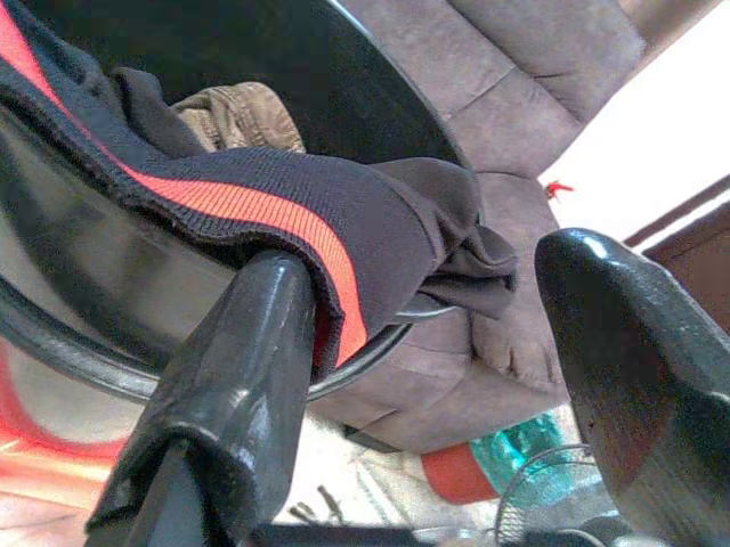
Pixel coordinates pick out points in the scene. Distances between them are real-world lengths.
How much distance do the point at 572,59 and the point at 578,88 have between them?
64mm

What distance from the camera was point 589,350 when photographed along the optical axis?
82 mm

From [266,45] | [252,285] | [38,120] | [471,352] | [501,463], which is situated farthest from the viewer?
[501,463]

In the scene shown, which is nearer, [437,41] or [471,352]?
[471,352]

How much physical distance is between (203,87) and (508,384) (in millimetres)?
627

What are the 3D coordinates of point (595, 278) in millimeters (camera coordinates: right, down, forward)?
(39, 2, 78)

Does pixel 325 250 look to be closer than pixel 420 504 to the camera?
Yes

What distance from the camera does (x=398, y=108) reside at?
14.54 inches

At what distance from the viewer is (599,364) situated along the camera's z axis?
0.08 meters

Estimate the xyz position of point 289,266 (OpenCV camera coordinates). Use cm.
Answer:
(-1.3, -0.1, 7.7)

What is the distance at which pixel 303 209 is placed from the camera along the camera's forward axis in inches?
3.69

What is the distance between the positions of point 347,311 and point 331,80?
327 millimetres

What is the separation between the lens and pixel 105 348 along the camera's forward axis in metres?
0.14

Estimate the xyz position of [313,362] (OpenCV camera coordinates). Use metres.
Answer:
(-0.010, 0.018, 0.091)

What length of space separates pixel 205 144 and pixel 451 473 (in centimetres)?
87.5

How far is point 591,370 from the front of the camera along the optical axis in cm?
8.2

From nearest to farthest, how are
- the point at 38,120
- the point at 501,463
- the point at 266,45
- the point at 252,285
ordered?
1. the point at 252,285
2. the point at 38,120
3. the point at 266,45
4. the point at 501,463

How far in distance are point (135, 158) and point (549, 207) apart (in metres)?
1.03

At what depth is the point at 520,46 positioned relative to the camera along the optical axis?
949 mm

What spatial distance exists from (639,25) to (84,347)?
127.4 cm

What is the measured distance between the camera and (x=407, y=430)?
89.7 centimetres

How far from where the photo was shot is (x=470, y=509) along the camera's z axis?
1.06 metres

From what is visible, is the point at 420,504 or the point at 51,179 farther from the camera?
the point at 420,504
